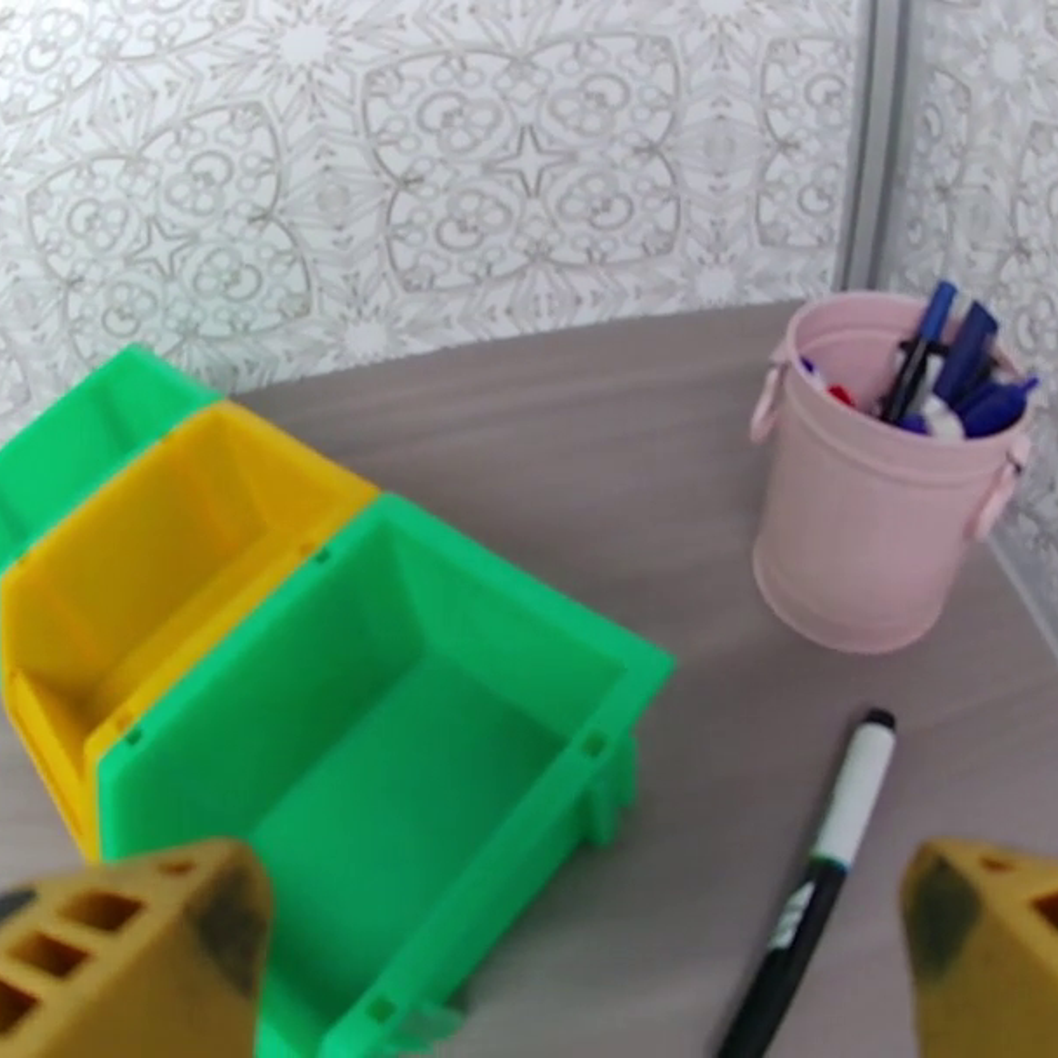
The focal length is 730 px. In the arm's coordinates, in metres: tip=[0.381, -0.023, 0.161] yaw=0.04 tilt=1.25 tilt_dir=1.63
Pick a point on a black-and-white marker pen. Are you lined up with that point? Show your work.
Black-and-white marker pen: pixel (766, 1001)
Spot straight below the gripper: (639, 1010)
Gap right in the image ≈ 0.040 m
Gap up in the image ≈ -0.003 m
Image right, in the arm's axes = (cos(yaw), sin(yaw)) = (cos(0.04), sin(0.04)) = (0.999, 0.040)
Image up, in the arm's axes = (-sin(yaw), cos(yaw)) = (-0.040, 0.999)
Move = gap right × image right + gap up × image up = 0.040 × (0.999, 0.040) + (-0.003) × (-0.040, 0.999) = (0.040, -0.001) m
New position = tip + move = (0.381, -0.023) + (0.040, -0.001) = (0.421, -0.024) m
Length of the move = √(0.040² + (-0.001)²) = 0.040 m
Lined up (within 0.02 m)? 0.040 ≥ 0.02, so no
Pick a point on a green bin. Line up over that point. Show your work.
Green bin: pixel (409, 729)
Spot straight below the gripper: (639, 1010)
Gap right in the image ≈ -0.086 m
Gap up in the image ≈ 0.109 m
Image right, in the arm's axes = (cos(yaw), sin(yaw)) = (cos(0.04), sin(0.04)) = (0.999, 0.040)
Image up, in the arm's axes = (-sin(yaw), cos(yaw)) = (-0.040, 0.999)
Move = gap right × image right + gap up × image up = -0.086 × (0.999, 0.040) + 0.109 × (-0.040, 0.999) = (-0.090, 0.105) m
New position = tip + move = (0.381, -0.023) + (-0.090, 0.105) = (0.291, 0.082) m
Length of the move = √((-0.090)² + 0.105²) = 0.138 m
Lined up already (within 0.02 m)? 0.138 ≥ 0.02, so no
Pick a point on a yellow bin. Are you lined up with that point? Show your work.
Yellow bin: pixel (173, 552)
Spot straight below the gripper: (639, 1010)
Gap right in the image ≈ -0.207 m
Gap up in the image ≈ 0.175 m
Image right, in the arm's axes = (cos(yaw), sin(yaw)) = (cos(0.04), sin(0.04)) = (0.999, 0.040)
Image up, in the arm's axes = (-sin(yaw), cos(yaw)) = (-0.040, 0.999)
Move = gap right × image right + gap up × image up = -0.207 × (0.999, 0.040) + 0.175 × (-0.040, 0.999) = (-0.214, 0.167) m
New position = tip + move = (0.381, -0.023) + (-0.214, 0.167) = (0.167, 0.144) m
Length of the move = √((-0.214)² + 0.167²) = 0.271 m
Lined up (within 0.02 m)? 0.271 ≥ 0.02, so no
